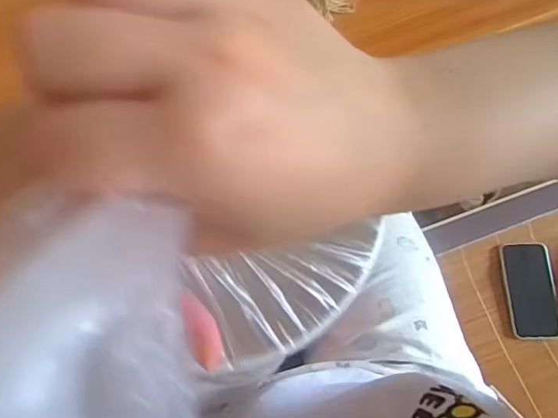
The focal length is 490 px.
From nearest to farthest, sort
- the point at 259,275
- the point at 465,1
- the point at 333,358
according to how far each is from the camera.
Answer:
the point at 259,275 < the point at 465,1 < the point at 333,358

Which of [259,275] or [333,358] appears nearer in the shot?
[259,275]

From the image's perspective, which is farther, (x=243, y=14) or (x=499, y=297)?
(x=499, y=297)

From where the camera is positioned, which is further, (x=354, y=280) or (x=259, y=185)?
(x=354, y=280)

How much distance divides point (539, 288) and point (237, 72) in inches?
31.34

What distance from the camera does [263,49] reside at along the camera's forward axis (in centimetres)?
13.4

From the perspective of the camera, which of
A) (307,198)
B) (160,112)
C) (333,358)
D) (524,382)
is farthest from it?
(524,382)

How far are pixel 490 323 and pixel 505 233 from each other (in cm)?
14.8

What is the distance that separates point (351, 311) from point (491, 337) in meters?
0.288

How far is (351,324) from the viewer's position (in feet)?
2.088

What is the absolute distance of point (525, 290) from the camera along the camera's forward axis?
0.791 metres

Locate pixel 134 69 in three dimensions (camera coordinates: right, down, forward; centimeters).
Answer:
(-3.6, -3.5, 11.9)

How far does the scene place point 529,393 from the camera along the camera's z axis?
74.9cm

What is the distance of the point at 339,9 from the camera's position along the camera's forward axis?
0.555m

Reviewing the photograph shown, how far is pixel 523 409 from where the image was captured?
0.743 meters

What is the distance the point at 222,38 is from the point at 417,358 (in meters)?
0.559

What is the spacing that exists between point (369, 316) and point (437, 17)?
0.370m

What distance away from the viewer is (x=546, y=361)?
0.762m

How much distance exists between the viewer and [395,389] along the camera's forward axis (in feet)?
1.202

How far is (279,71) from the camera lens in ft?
0.445

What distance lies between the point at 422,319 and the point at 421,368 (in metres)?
0.061

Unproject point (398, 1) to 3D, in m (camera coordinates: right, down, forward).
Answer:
(0.139, -0.245, 0.571)

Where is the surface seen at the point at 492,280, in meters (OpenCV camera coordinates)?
(0.338, 0.113, 0.803)
